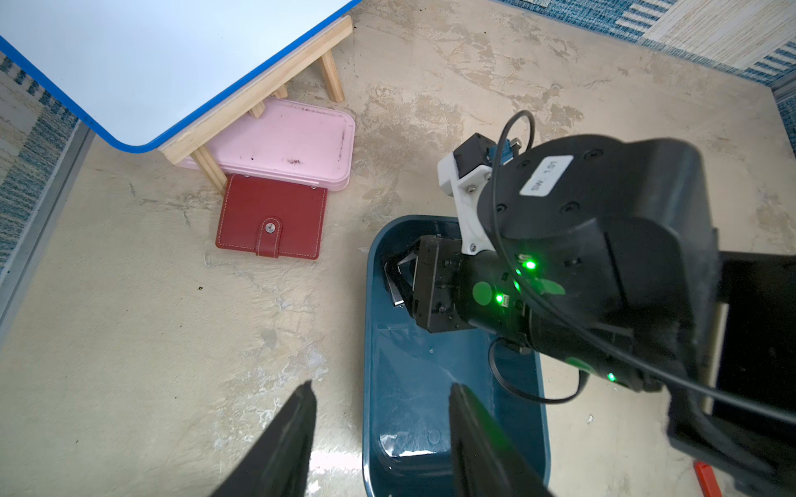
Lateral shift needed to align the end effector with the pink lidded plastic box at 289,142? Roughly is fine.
left by 4 inches
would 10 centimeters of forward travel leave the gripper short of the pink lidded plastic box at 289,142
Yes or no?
yes
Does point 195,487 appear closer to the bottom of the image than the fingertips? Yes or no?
yes
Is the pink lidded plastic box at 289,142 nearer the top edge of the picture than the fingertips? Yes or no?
yes
